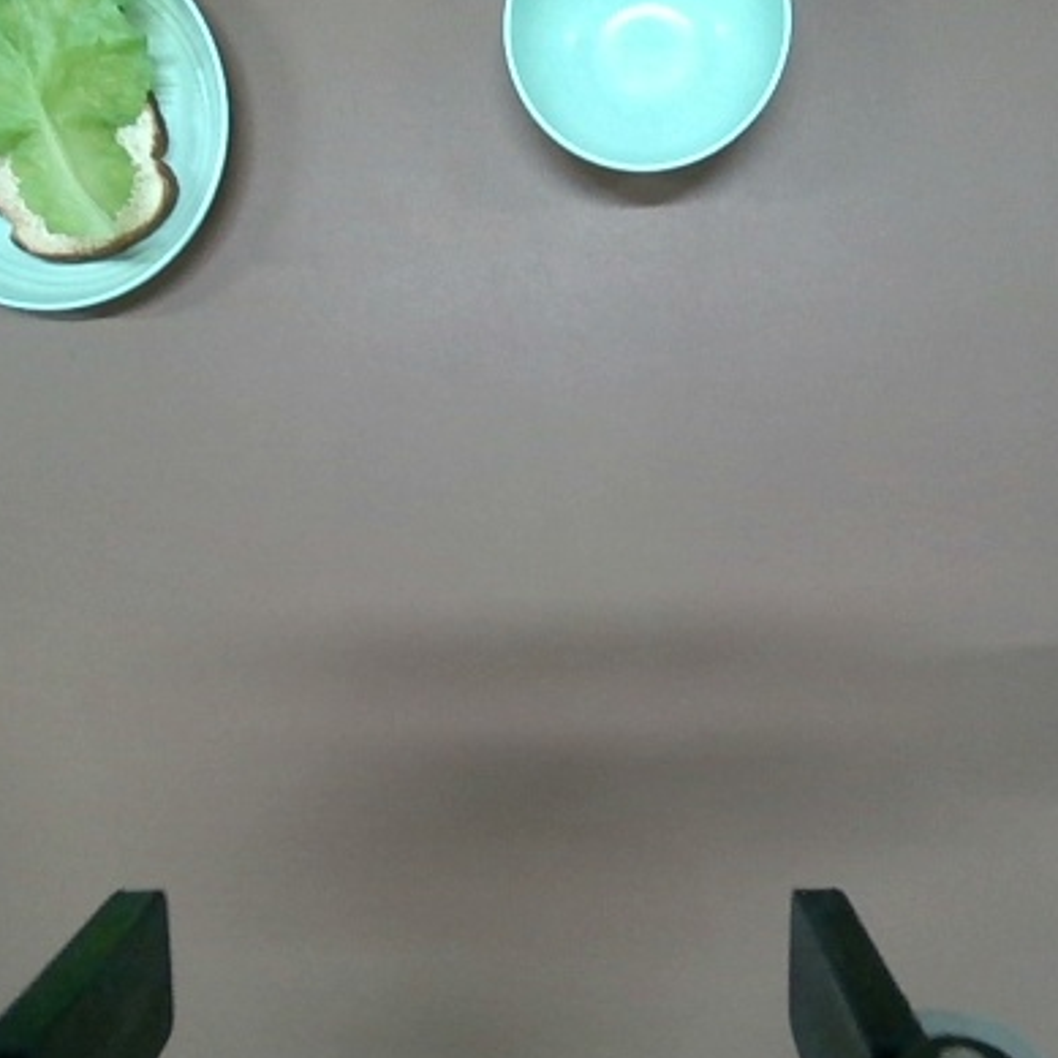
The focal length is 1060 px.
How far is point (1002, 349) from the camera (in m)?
0.554
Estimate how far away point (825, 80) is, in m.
0.542
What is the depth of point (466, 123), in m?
0.553
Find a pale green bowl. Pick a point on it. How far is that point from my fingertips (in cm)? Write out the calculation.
Where the fingertips would meet: pixel (483, 913), depth: about 16.4 cm
Pale green bowl: pixel (645, 1), depth: about 53.2 cm
Forward = object depth - fingertip depth = 53.2 - 16.4 = 36.8 cm
Right of the fingertips: about 5.9 cm
Down from the fingertips: about -32.3 cm
Straight-line distance = sqrt(forward^2 + right^2 + down^2) = sqrt(36.8^2 + 5.9^2 + (-32.3)^2) = 49.3 cm
